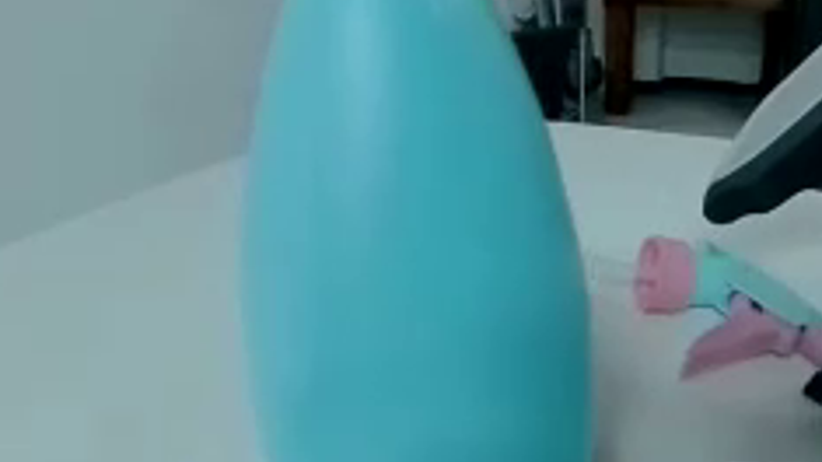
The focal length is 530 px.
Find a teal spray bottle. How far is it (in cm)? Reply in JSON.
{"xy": [407, 285], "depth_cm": 8.7}
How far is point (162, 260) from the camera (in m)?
0.292
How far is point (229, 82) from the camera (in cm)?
117.1
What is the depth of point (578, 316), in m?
0.105
